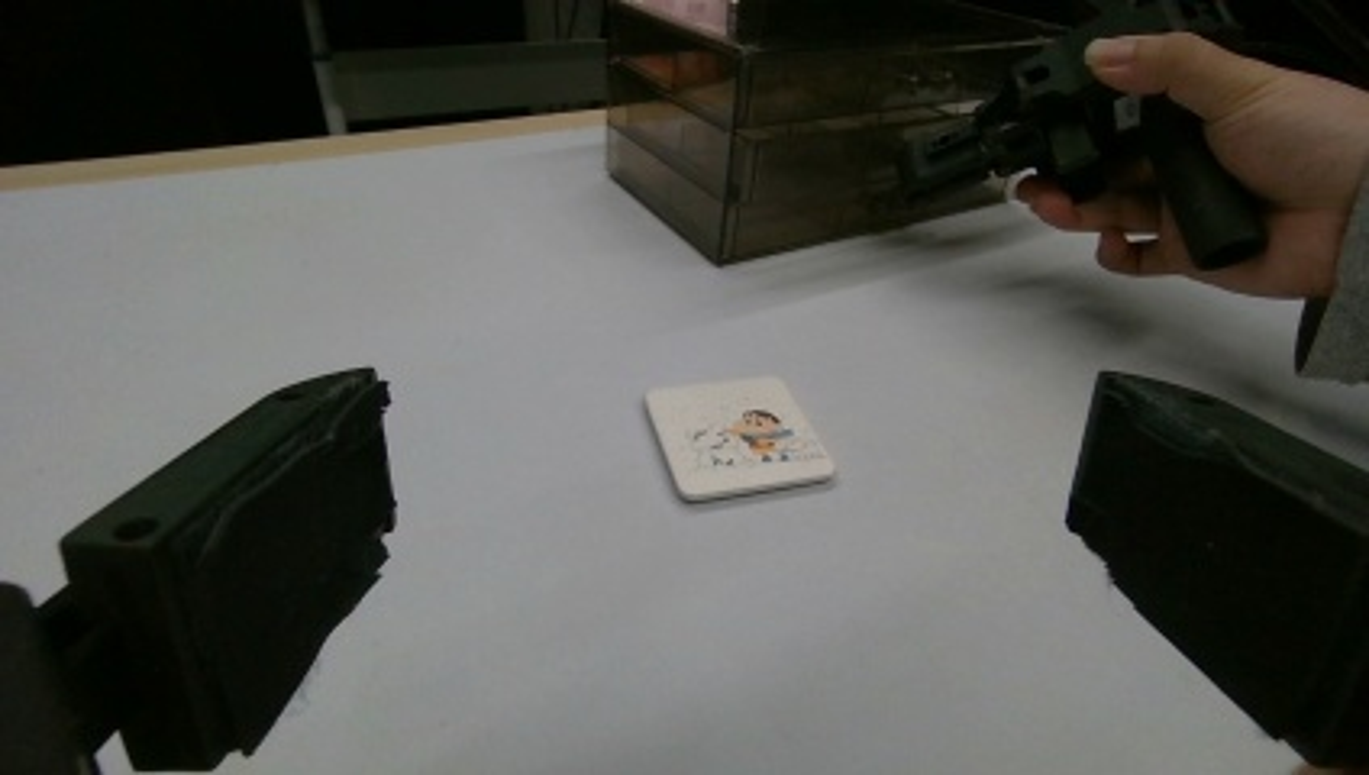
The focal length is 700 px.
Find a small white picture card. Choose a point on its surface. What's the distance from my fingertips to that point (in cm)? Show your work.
Where the fingertips would meet: pixel (744, 434), depth ≈ 11.4 cm
Small white picture card: pixel (734, 431), depth ≈ 25.6 cm
Ahead = object depth − fingertip depth = 25.6 − 11.4 = 14.2 cm
Right of the fingertips ≈ 0.9 cm
Down from the fingertips ≈ 0.8 cm
Total distance = √(ahead² + right² + down²) = √(14.2² + 0.9² + 0.8²) = 14.3 cm
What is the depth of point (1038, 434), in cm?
27.8
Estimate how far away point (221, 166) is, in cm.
44.3
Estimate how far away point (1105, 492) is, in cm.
9.0
